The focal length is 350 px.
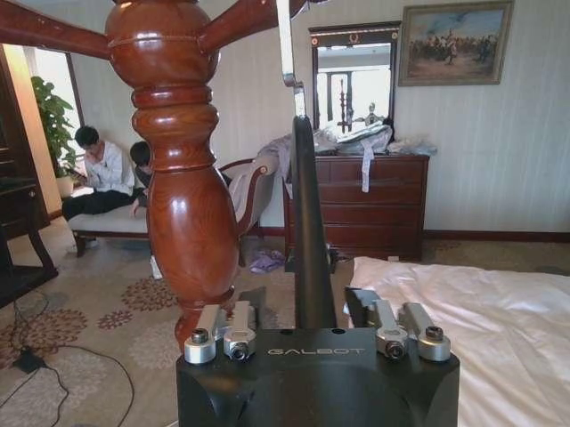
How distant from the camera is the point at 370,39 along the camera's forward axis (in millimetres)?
2937

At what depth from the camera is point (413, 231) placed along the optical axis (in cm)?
294.8

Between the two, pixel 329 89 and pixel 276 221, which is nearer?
pixel 329 89

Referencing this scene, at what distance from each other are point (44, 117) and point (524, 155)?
5293 mm

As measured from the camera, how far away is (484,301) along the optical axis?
4.040ft

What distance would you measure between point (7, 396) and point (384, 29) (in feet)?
11.430

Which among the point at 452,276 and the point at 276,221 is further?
the point at 276,221

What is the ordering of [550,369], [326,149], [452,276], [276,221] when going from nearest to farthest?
[550,369] < [452,276] < [326,149] < [276,221]

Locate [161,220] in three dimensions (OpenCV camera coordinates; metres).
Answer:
(-0.111, 0.002, 0.312)

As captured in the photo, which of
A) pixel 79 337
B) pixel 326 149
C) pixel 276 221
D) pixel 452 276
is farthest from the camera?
pixel 276 221

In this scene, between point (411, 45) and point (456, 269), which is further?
point (411, 45)

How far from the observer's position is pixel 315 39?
2.996 metres

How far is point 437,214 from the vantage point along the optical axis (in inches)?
131.75

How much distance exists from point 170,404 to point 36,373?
0.831 metres

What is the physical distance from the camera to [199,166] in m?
0.309

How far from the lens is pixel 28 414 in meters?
1.609

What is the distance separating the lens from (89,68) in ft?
11.355

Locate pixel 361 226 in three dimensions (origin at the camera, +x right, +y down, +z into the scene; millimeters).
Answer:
(631, 76, 2986)

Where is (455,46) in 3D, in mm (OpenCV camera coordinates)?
(1395, -1416, 2881)

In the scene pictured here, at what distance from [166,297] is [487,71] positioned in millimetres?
3135

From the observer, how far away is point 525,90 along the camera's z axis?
2.903 meters

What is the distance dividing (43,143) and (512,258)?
16.927 feet

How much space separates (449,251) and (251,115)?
7.264 feet
